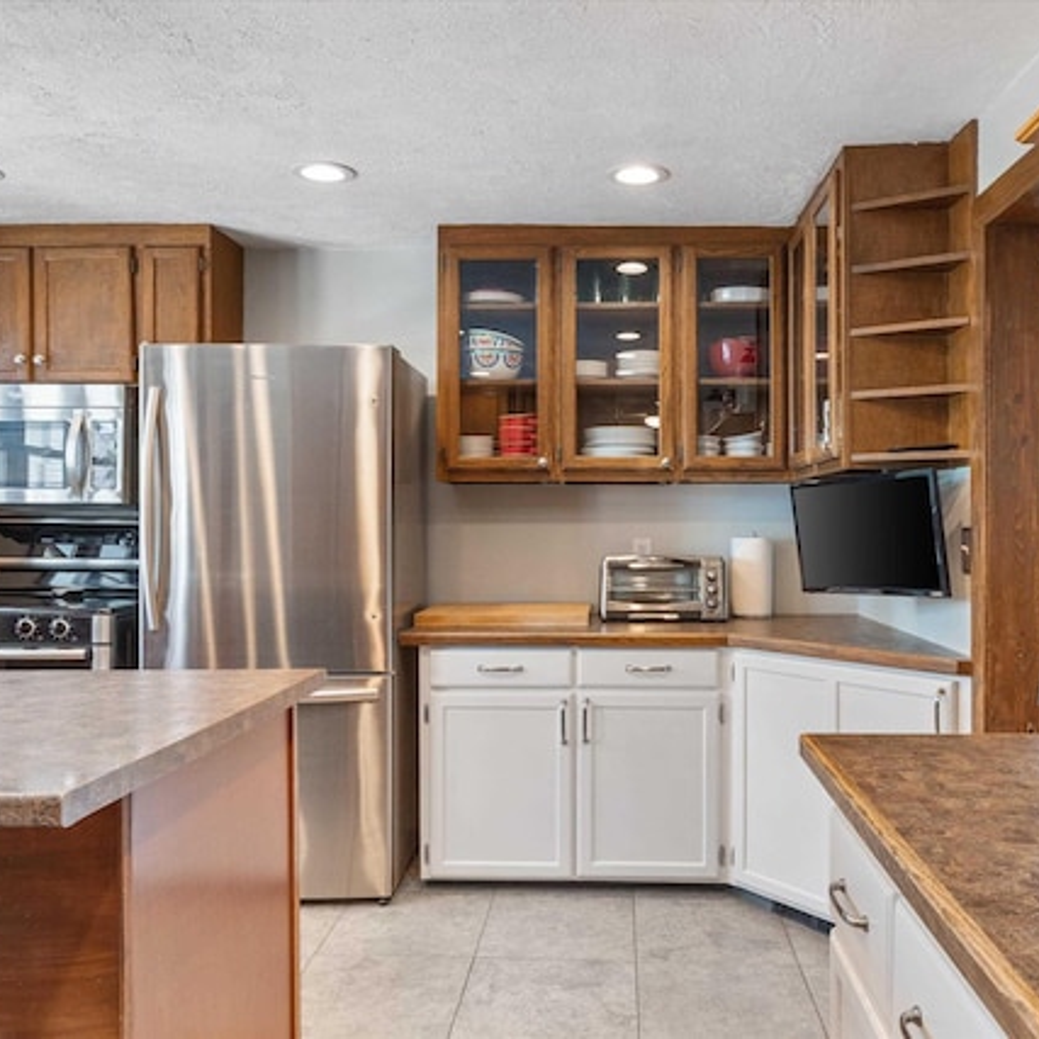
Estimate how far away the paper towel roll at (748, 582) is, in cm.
351.0
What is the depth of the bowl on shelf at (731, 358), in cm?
336.5
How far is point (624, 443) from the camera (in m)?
3.357
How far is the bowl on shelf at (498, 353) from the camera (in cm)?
336.5
